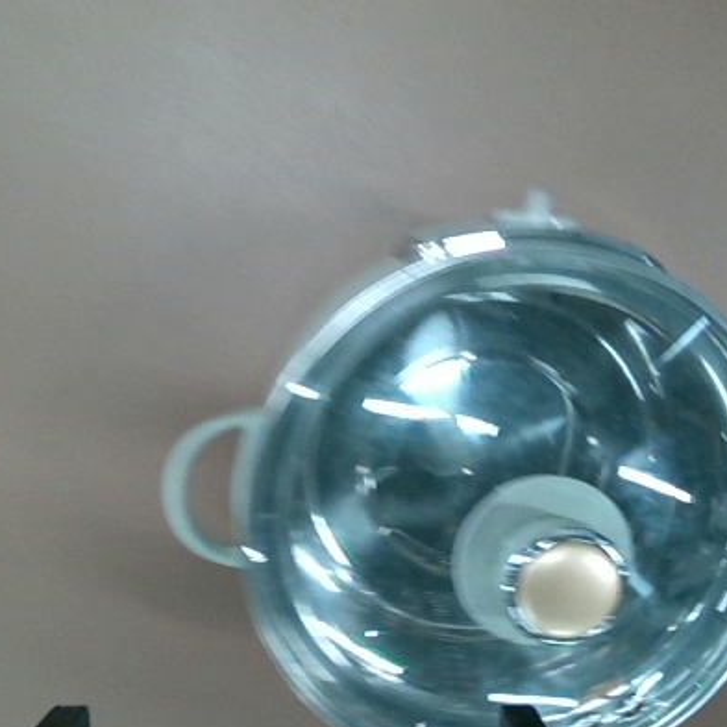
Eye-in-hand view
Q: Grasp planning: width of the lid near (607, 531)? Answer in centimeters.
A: about 24.1 centimeters
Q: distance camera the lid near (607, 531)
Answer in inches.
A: about 10.4 inches
